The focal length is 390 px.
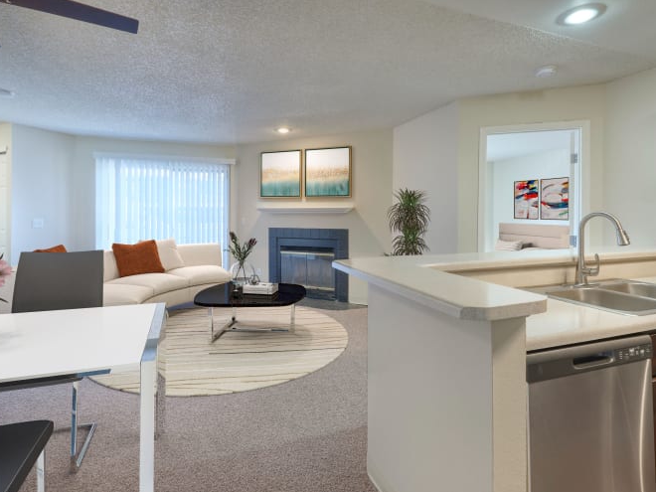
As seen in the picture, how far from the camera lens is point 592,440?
1.18m

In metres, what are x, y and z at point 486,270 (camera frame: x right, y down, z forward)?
(0.73, 0.11, 1.82)

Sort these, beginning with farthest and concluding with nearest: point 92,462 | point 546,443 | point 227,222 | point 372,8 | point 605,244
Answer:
point 227,222
point 605,244
point 372,8
point 92,462
point 546,443

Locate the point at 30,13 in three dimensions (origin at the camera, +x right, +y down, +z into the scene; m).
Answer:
(-1.84, -1.43, 2.39)

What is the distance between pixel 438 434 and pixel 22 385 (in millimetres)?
1578

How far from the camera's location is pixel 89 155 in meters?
6.09

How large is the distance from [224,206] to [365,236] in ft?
8.40

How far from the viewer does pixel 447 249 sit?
437 centimetres

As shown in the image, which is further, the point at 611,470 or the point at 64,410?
the point at 64,410

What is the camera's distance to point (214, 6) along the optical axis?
2.31 meters

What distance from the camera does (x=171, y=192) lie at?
6421 millimetres

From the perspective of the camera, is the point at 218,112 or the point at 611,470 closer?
the point at 611,470

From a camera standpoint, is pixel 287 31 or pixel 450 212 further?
pixel 450 212

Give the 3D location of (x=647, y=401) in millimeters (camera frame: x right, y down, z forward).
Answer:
(1001, 486, 1253)

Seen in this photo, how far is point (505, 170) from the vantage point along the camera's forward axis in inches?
320

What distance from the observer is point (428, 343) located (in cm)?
128

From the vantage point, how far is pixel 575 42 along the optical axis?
282 centimetres

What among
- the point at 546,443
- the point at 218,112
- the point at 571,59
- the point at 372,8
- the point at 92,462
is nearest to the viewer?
the point at 546,443

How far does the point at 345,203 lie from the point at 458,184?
2.06 m

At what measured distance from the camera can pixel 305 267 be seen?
6212 millimetres

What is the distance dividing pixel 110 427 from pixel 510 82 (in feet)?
13.4

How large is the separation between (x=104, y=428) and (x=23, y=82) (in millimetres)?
3360

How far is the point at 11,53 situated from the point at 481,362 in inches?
152
